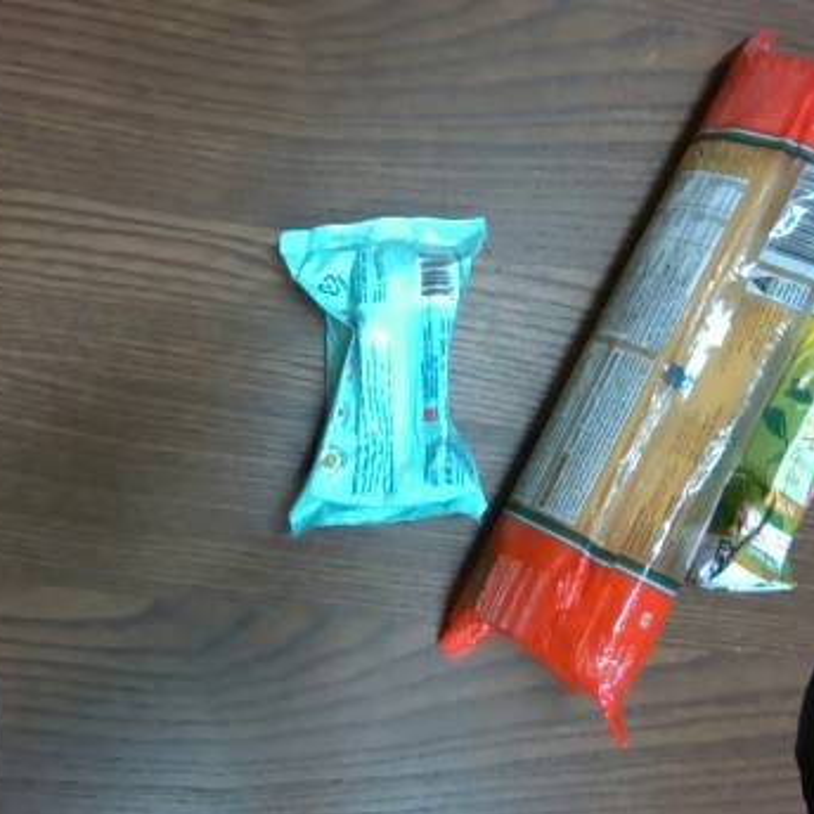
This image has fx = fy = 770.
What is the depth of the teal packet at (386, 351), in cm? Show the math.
Physical span ≈ 12.4 cm
Endpoints: (382, 218), (393, 521)
Apparent span = √((393 − 382)² + (521 − 218)²) = 303 px
Depth = focal length × physical span / apparent span = 770 × 12.4 / 303 = 31.5 cm
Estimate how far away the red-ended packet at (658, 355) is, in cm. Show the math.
Physical span ≈ 7.3 cm
Endpoints: (596, 327), (764, 404)
Apparent span = √((764 − 596)² + (404 − 327)²) = 185 px
Depth = focal length × physical span / apparent span = 770 × 7.3 / 185 = 30.4 cm
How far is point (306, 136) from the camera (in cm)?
33.1
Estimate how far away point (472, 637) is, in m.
0.328
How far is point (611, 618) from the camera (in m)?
0.292
